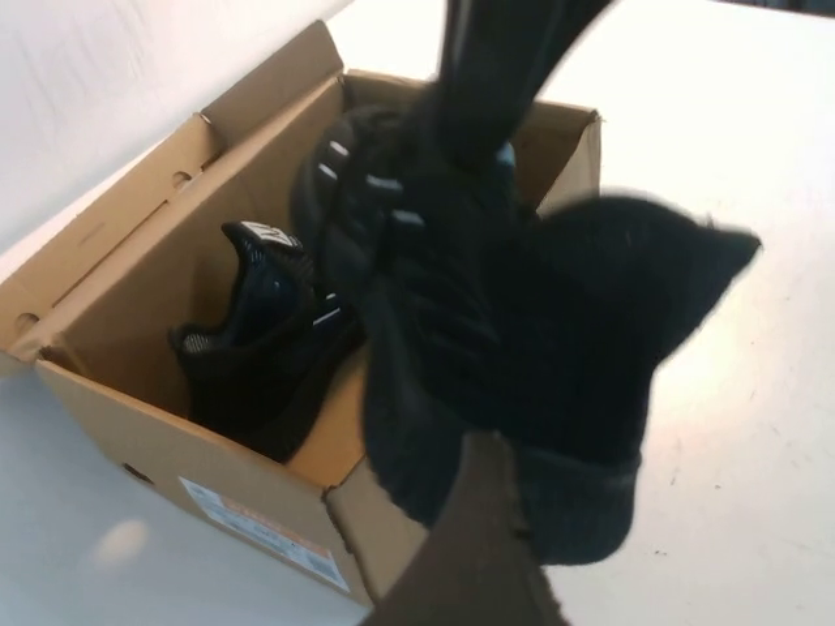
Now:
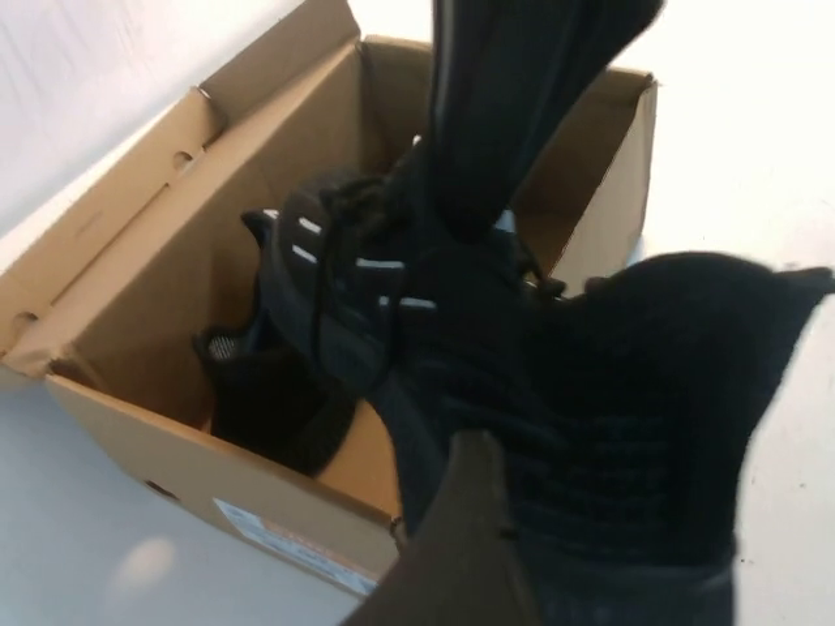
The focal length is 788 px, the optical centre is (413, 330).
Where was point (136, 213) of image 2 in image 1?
[135, 226]
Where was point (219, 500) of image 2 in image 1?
[184, 478]
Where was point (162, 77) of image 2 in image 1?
[169, 103]
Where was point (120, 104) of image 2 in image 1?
[129, 127]
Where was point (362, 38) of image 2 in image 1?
[345, 71]
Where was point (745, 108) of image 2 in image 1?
[702, 146]
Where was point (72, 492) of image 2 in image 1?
[58, 476]
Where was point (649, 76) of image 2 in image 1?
[593, 112]
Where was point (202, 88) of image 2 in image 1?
[204, 113]
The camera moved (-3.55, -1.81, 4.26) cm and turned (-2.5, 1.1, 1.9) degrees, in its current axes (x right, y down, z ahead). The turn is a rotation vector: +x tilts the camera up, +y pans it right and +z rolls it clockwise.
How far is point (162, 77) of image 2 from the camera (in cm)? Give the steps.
Same point in image 1: (169, 103)
Lens distortion: small
Without the rotation = (169, 103) rotated by (2.5, -1.1, -1.9) degrees = (141, 72)
Disparity in x = 141 − 162 = -21 px
Pixels from centre = 141 − 413 = -272 px
Depth = (focal length × move right − pixels from centre × move ahead) / disparity = (788 × (-3.55) − (-272) × 4.26) / (-21) = (-2797.4 − (-1158.72)) / (-21) = -1638.68 / (-21) = 78.0 cm
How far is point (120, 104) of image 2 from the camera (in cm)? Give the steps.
Same point in image 1: (129, 127)
Lens distortion: small
Without the rotation = (129, 127) rotated by (2.5, -1.1, -1.9) degrees = (101, 98)
Disparity in x = 101 − 120 = -19 px
Pixels from centre = 101 − 413 = -312 px
Depth = (focal length × move right − pixels from centre × move ahead) / disparity = (788 × (-3.55) − (-312) × 4.26) / (-19) = (-2797.4 − (-1329.12)) / (-19) = -1468.28 / (-19) = 77.3 cm
